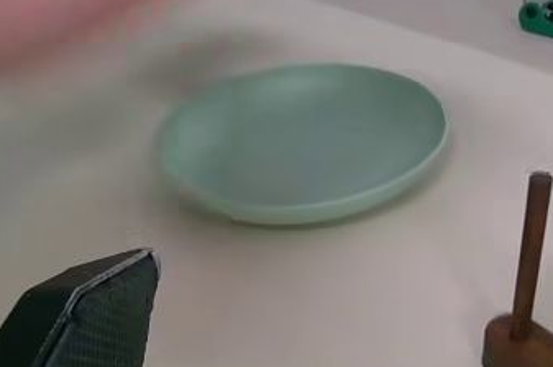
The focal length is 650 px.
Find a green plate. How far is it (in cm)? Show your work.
Location: (306, 138)
Edges: (155, 145), (447, 145)
Size in pixels = 447 - 155 = 292 px
Actual size ≈ 18.5 cm
Depth = focal length * actual size / size in pixels = 650 * 18.5 / 292 = 41.2 cm
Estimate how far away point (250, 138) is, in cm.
45.5
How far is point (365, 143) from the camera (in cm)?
43.2
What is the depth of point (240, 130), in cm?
46.5
